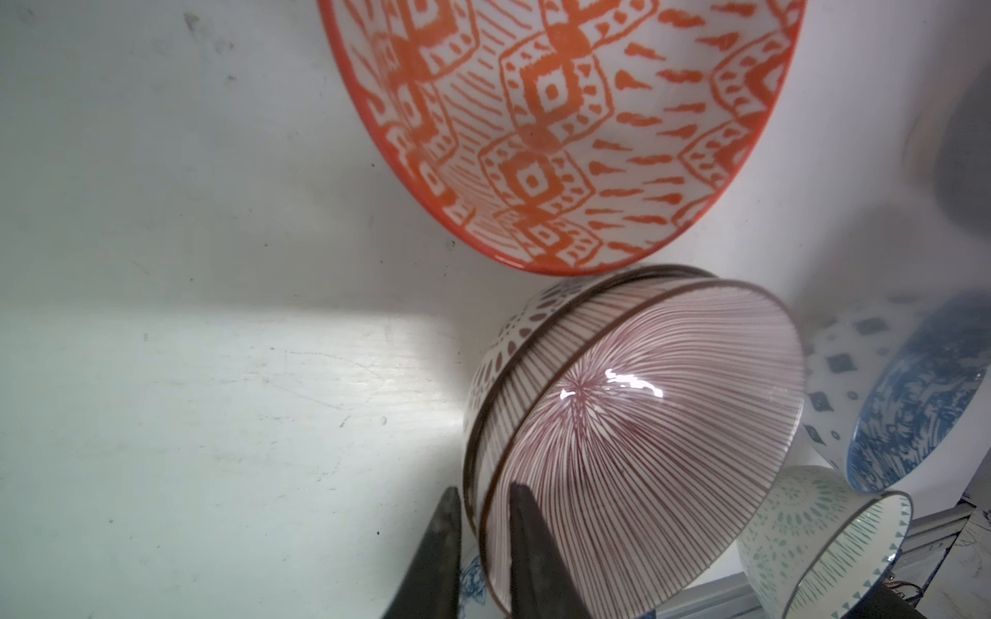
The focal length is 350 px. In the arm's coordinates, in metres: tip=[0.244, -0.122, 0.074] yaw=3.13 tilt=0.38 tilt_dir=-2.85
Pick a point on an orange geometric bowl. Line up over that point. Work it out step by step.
Orange geometric bowl: pixel (565, 123)
Where the gripper would land: (489, 501)
Error right in the picture ≈ 0.050 m
Error up in the picture ≈ 0.095 m
Picture right, in the arm's axes = (cos(yaw), sin(yaw)) = (cos(3.13), sin(3.13)) = (-1.000, 0.012)
Picture up, in the arm's axes = (-sin(yaw), cos(yaw)) = (-0.012, -1.000)
Move = error right × picture right + error up × picture up = 0.050 × (-1.000, 0.012) + 0.095 × (-0.012, -1.000) = (-0.051, -0.094) m
New position = tip + move = (0.244, -0.122) + (-0.051, -0.094) = (0.193, -0.216) m
Length of the move = √((-0.051)² + (-0.094)²) = 0.107 m
Lined up before moving (within 0.02 m)? 0.107 ≥ 0.02, so no
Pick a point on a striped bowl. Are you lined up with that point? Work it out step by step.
Striped bowl: pixel (645, 409)
Where the gripper would land: (489, 501)
Error right in the picture ≈ 0.085 m
Error up in the picture ≈ -0.014 m, ignoring height (the point only appears above the landing spot because of the viewpoint)
Picture right, in the arm's axes = (cos(yaw), sin(yaw)) = (cos(3.13), sin(3.13)) = (-1.000, 0.012)
Picture up, in the arm's axes = (-sin(yaw), cos(yaw)) = (-0.012, -1.000)
Move = error right × picture right + error up × picture up = 0.085 × (-1.000, 0.012) + (-0.014) × (-0.012, -1.000) = (-0.085, 0.015) m
New position = tip + move = (0.244, -0.122) + (-0.085, 0.015) = (0.159, -0.107) m
Length of the move = √((-0.085)² + 0.015²) = 0.086 m
Lined up (within 0.02 m)? 0.086 ≥ 0.02, so no
